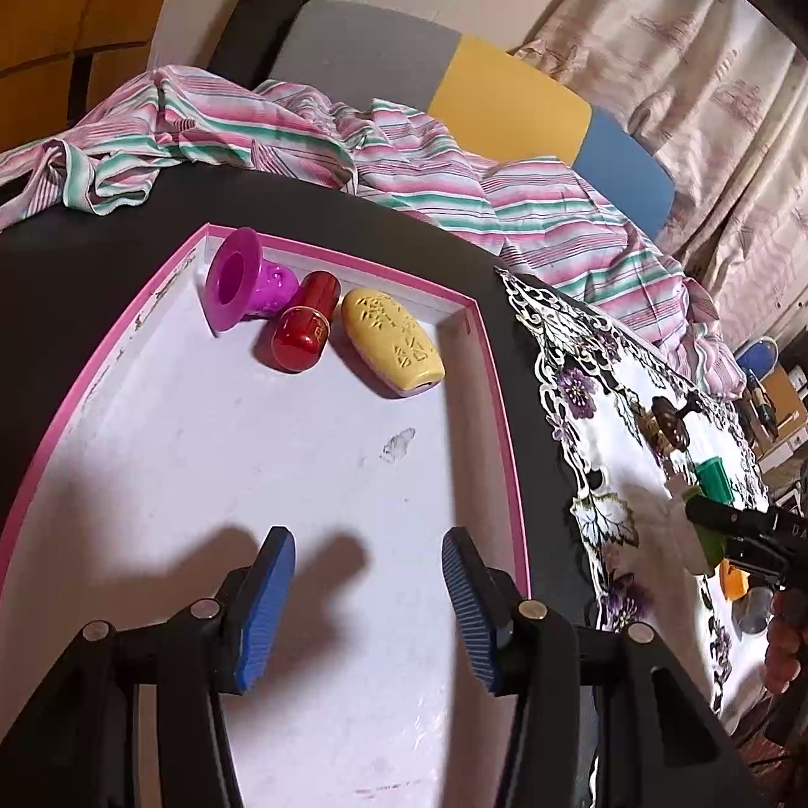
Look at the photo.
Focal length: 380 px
Q: Looking at the red capsule, how wide is it? Reply in plain English.
A: Just about 0.026m.
Q: Guess how far the purple flanged cup is from the lens. Reply in plain English.
A: Estimated at 0.168m.
